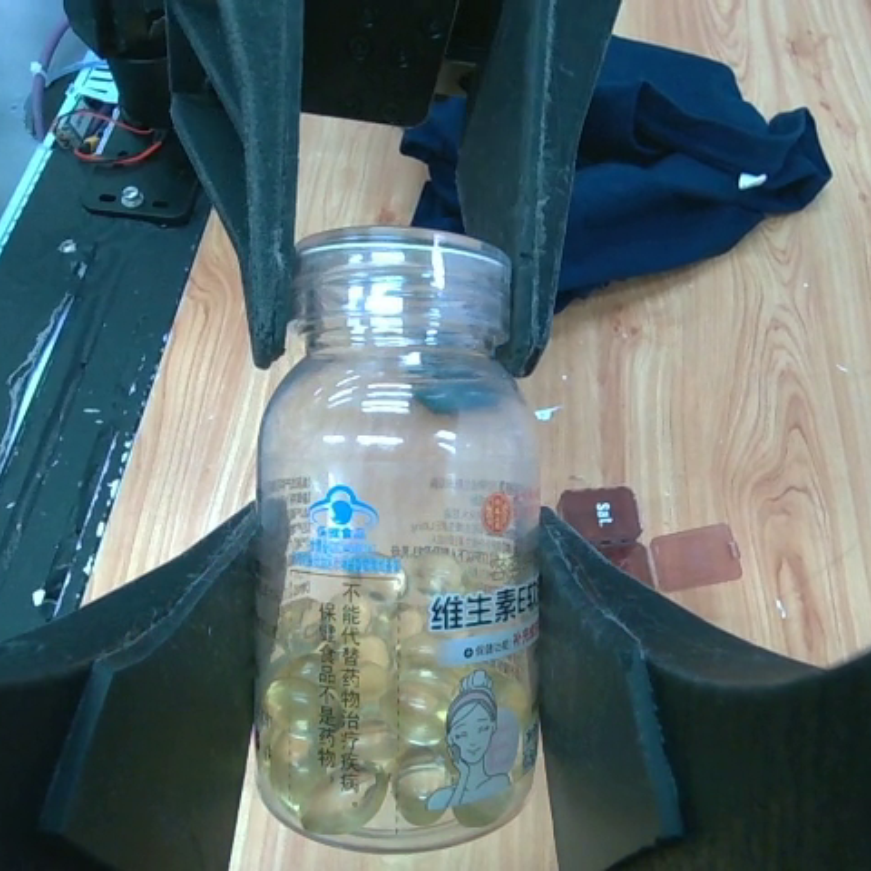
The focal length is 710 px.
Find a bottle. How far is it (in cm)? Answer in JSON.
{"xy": [398, 476], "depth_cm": 10.3}
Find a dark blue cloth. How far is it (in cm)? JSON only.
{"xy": [674, 135], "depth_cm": 42.1}
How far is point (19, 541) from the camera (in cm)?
35.6
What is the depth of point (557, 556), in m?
0.113
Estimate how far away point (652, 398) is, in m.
0.415
